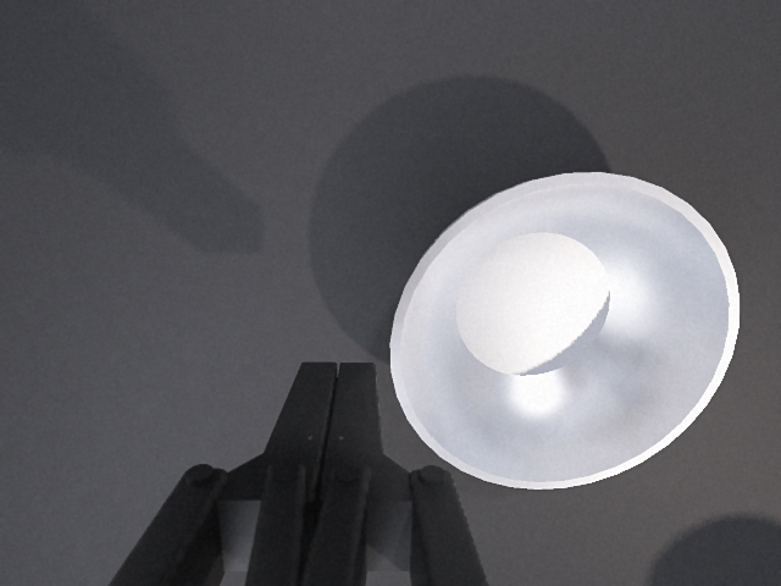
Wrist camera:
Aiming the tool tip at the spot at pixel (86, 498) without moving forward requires 0.11 m to the left and 0.08 m down.
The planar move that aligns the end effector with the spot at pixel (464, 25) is 0.04 m to the right and 0.10 m up.
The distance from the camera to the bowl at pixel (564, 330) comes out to 0.19 m.
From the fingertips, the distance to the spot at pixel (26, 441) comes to 0.14 m.
